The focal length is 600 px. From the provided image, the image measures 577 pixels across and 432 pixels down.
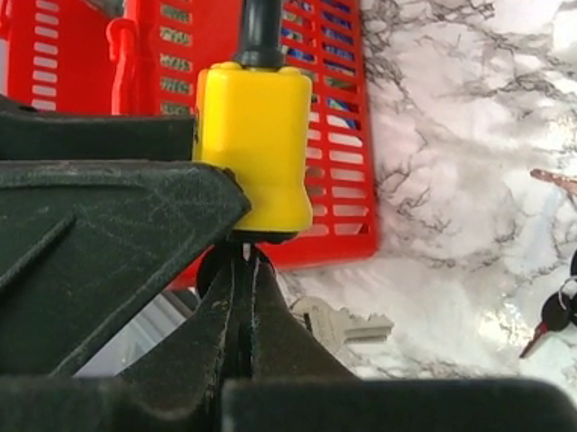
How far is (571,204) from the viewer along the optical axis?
0.371 metres

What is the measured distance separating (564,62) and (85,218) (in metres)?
0.352

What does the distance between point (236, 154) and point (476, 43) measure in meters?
0.361

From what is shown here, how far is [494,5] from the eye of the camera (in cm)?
42.2

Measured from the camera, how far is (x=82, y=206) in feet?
0.395

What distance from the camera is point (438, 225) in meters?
0.448

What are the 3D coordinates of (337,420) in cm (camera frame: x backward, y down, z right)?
(-3.3, 1.1, 0.3)

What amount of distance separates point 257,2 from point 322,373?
0.269 ft

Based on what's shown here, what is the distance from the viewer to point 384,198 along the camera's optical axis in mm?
492

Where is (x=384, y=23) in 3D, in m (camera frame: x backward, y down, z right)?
(-0.505, -0.165, 0.082)

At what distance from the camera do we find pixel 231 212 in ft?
0.391

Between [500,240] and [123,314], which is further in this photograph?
[500,240]

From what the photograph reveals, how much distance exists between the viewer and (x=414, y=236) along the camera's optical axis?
1.527 ft

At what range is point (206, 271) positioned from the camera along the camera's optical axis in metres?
0.144

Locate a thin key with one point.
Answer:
[348, 327]

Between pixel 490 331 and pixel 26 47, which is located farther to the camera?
pixel 26 47

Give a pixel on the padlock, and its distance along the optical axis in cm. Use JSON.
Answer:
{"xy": [256, 144], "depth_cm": 12.2}

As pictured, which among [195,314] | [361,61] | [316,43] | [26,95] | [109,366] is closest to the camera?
[195,314]
